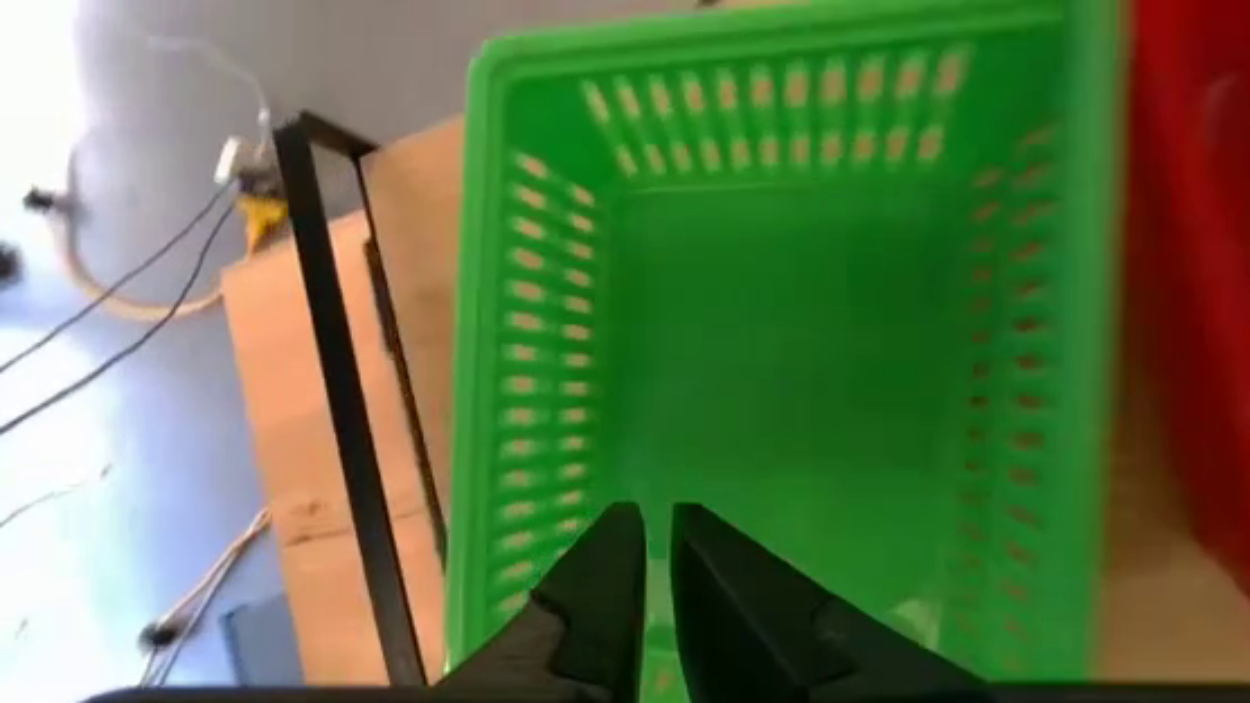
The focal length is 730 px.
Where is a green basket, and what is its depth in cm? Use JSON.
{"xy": [791, 201], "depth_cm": 19.6}
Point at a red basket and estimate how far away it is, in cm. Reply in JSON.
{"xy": [1221, 91], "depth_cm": 16.4}
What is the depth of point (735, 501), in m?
0.202
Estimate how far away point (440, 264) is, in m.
0.224
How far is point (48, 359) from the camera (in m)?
1.648
